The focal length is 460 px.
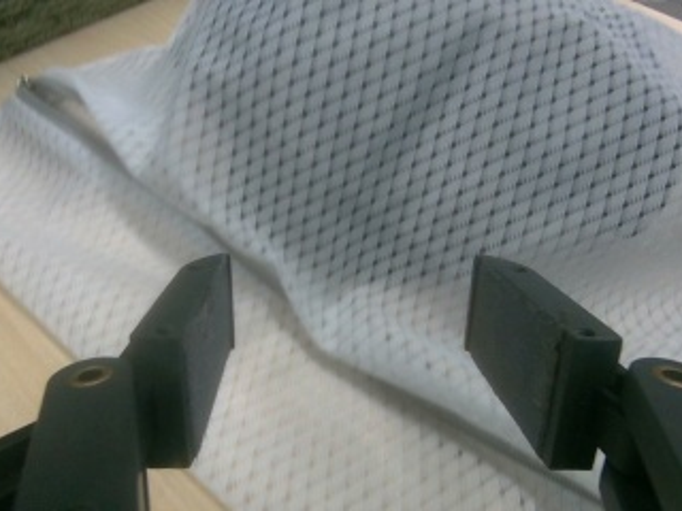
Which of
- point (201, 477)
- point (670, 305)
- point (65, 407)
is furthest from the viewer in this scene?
point (670, 305)

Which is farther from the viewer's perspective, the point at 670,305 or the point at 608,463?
the point at 670,305

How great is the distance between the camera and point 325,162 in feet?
0.56

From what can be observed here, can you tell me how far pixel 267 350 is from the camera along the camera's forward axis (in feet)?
0.57

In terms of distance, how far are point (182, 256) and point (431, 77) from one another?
0.398 feet

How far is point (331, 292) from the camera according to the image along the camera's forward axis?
0.18 meters

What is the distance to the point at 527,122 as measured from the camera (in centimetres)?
16.4

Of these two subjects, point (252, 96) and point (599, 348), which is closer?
point (599, 348)

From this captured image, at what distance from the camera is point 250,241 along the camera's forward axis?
176mm

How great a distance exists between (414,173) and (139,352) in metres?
0.13

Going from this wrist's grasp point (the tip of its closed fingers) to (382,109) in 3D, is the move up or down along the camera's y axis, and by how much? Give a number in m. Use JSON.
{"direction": "up", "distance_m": 0.058}

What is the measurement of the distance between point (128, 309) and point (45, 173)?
3.62 inches

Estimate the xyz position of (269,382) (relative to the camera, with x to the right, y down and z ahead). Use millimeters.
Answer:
(-26, 47, 169)

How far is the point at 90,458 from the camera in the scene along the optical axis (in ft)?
0.17

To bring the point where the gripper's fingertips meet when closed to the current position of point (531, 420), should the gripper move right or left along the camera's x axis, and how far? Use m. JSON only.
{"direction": "right", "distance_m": 0.032}

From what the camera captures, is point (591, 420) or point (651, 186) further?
point (651, 186)

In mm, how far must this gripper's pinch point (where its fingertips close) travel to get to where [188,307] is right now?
44

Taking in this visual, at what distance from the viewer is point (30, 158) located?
21.5 cm

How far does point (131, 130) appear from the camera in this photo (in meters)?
0.19

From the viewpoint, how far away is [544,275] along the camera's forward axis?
180 millimetres

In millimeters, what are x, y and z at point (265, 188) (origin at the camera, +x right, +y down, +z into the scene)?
(-29, -25, 174)

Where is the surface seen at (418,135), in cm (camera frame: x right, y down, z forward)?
(2.7, -4.3, 16.7)

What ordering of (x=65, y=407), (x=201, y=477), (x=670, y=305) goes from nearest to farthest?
(x=65, y=407) → (x=201, y=477) → (x=670, y=305)

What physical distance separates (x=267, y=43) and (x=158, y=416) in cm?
13.5

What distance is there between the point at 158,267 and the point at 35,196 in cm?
7.4

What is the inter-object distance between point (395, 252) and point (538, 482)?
0.09 metres

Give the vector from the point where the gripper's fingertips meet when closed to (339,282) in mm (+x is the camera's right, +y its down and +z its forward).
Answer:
(-1, 4, 70)
